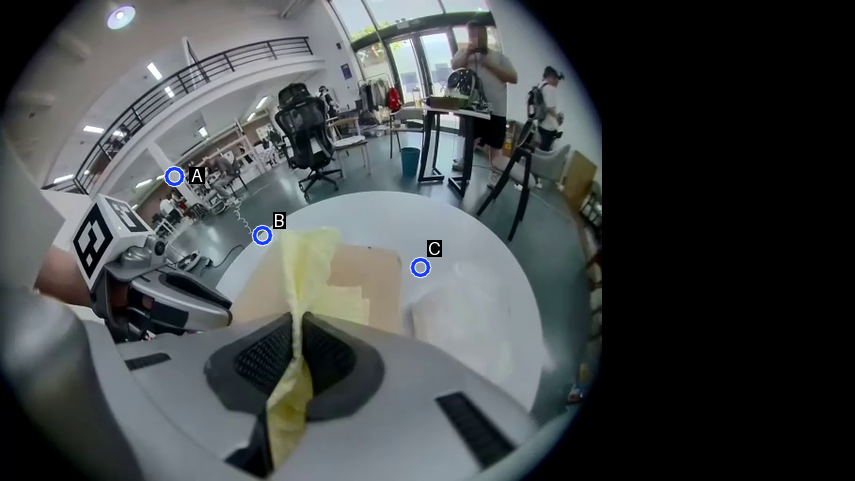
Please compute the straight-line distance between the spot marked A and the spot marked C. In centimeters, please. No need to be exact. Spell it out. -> four hundred thirty-seven centimetres
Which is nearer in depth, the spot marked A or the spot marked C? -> the spot marked C
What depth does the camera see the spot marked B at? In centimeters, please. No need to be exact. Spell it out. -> thirty-one centimetres
